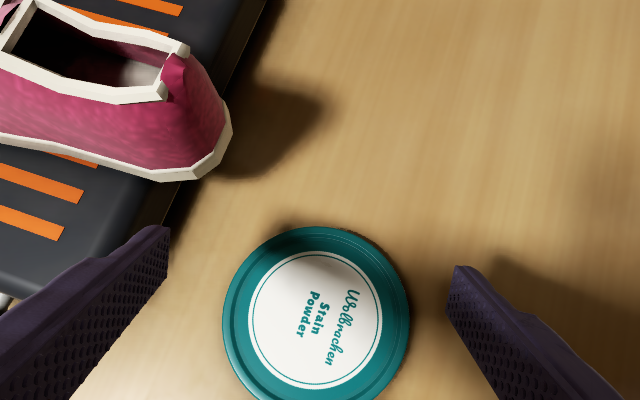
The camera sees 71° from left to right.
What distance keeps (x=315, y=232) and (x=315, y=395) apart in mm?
93

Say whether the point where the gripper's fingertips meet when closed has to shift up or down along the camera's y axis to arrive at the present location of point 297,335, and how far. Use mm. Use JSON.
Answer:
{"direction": "down", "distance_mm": 46}

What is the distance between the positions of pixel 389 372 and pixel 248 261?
10.4 cm

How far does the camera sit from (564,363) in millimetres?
129

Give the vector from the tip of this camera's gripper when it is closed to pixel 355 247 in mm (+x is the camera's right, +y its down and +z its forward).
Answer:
(26, -3, 73)

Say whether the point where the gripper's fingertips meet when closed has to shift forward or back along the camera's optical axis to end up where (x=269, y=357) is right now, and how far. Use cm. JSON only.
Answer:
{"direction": "forward", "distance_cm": 5.3}

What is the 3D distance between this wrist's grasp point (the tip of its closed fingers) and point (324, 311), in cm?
7.0

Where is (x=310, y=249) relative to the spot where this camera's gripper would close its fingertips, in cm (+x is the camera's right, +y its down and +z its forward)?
(-0.2, -0.2, 7.3)

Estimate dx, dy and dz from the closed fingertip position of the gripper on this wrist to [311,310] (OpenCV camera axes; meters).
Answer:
(-0.001, 0.033, 0.061)

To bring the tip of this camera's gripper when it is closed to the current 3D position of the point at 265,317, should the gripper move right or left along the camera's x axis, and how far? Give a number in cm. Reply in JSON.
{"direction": "left", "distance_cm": 2.8}

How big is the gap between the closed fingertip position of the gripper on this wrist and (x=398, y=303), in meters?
0.08

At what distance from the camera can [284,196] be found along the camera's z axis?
0.980 feet

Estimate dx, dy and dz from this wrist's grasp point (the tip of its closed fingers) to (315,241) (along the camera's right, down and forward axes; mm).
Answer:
(1, -6, 75)

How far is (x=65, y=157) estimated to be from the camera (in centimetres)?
25.7

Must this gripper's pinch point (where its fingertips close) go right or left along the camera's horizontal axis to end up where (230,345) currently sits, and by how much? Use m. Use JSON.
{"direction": "left", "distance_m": 0.048}

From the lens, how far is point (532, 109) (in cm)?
31.4

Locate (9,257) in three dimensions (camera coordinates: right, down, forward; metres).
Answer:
(-0.164, 0.030, 0.239)

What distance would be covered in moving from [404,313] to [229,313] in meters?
0.10

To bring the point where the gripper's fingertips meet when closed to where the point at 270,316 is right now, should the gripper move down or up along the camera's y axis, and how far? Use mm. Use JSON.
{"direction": "down", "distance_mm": 36}

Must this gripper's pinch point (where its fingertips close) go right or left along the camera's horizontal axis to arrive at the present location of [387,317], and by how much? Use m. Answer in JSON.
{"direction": "right", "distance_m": 0.043}
